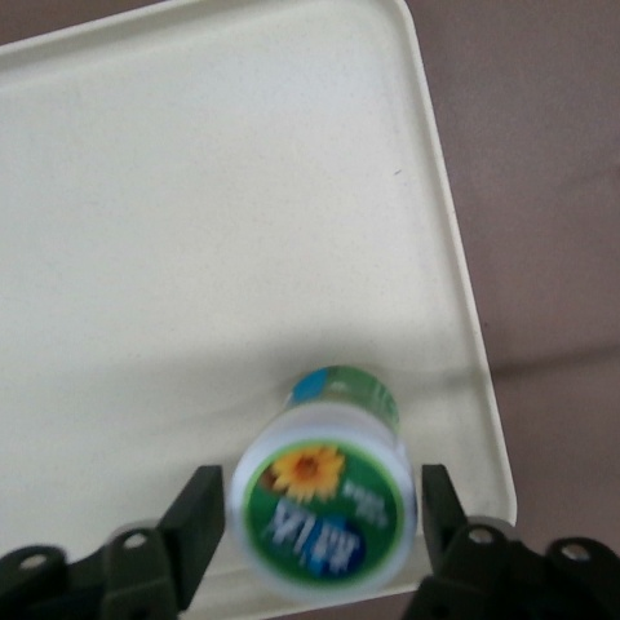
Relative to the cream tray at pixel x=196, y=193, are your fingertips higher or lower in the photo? The fingertips are lower in the photo.
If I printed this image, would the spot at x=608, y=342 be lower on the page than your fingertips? No.
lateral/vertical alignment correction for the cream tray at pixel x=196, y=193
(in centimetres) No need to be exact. I'd say 6 centimetres left and 10 centimetres up.
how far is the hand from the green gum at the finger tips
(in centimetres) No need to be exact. Something like 2 centimetres.
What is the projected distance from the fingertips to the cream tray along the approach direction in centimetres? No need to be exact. That'd be 8 centimetres.
